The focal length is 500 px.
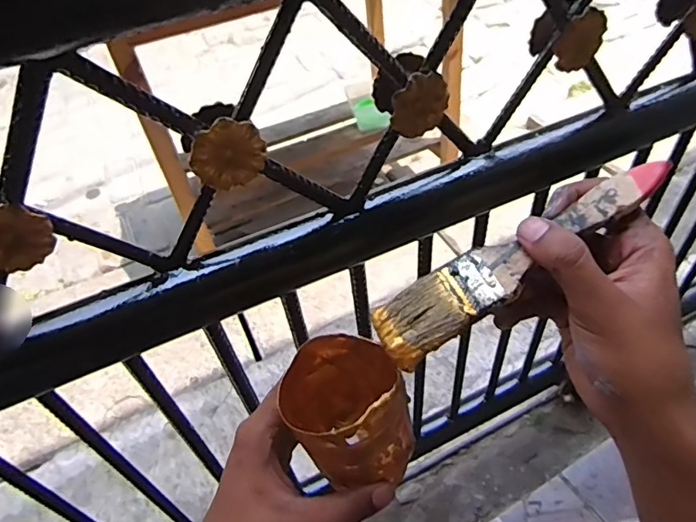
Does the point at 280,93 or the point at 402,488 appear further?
the point at 280,93

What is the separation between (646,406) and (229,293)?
10.11 inches

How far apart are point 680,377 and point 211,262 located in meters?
0.276

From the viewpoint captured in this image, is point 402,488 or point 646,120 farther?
point 402,488

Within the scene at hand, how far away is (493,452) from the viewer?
86.2 cm

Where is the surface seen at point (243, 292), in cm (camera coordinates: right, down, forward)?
(-7.3, 2.2, 35.5)

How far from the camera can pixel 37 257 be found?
27.5 centimetres

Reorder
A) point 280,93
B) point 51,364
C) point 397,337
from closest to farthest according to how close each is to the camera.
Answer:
point 397,337
point 51,364
point 280,93

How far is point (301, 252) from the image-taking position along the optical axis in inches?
14.03

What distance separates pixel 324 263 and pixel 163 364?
42.49 inches

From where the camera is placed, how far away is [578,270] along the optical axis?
0.778 feet

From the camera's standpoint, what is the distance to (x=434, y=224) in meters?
0.387

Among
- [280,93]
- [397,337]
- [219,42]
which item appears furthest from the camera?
[219,42]

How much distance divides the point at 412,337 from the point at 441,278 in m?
0.035

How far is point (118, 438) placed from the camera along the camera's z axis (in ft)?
3.564

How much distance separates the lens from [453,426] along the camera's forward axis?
74.2 centimetres

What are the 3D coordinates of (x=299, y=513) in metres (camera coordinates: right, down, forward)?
(-0.028, 0.146, 0.291)

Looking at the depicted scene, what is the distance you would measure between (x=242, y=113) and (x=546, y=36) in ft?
0.723

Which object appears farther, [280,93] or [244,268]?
[280,93]

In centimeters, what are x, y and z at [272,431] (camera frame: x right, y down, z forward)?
(-4.7, 10.6, 31.4)

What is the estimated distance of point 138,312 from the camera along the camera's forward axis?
13.18 inches

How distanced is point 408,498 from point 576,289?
0.686 meters

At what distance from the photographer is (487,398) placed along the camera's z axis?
0.746 m
